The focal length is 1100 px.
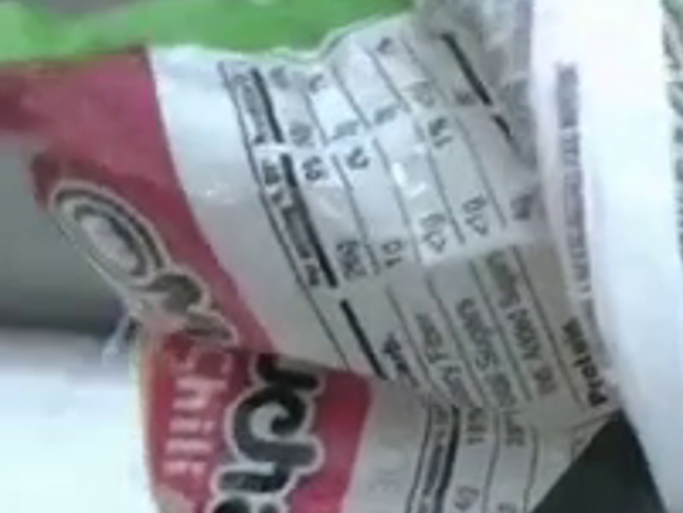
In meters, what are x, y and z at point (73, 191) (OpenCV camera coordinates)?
(-0.026, -0.006, 0.119)

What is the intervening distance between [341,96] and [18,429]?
21.4 centimetres

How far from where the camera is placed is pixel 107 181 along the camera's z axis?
0.116 m

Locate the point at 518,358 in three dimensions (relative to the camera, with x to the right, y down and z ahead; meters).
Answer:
(0.018, 0.010, 0.108)

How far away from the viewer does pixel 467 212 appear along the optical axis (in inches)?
4.17

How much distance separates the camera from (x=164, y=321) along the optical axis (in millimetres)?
124

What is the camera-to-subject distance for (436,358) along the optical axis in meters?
0.111

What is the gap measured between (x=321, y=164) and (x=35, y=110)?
0.097ft

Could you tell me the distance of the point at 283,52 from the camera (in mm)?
116

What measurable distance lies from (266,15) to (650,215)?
49 millimetres

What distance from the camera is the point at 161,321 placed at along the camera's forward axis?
0.406 ft

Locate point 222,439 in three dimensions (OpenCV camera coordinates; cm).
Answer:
(-1.2, 2.0, 12.3)

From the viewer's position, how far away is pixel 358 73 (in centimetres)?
11.2

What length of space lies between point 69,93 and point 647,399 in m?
0.064

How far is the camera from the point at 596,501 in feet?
0.262

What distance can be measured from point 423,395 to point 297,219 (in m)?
0.023

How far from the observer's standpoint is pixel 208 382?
0.408 feet
